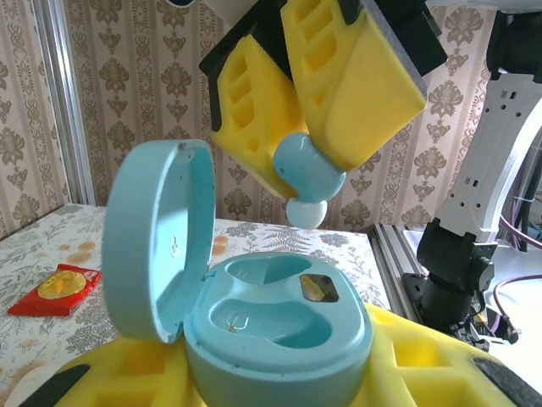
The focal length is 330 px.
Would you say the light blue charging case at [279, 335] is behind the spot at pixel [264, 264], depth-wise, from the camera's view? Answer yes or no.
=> no
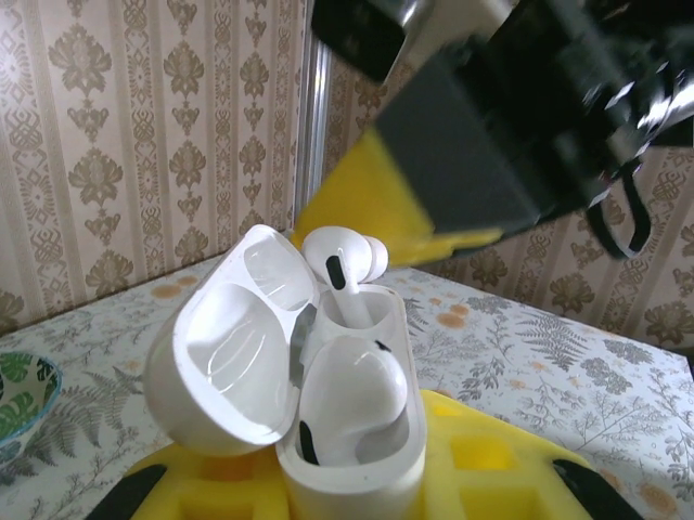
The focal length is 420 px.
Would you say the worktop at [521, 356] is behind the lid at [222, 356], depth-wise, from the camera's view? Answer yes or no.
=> yes
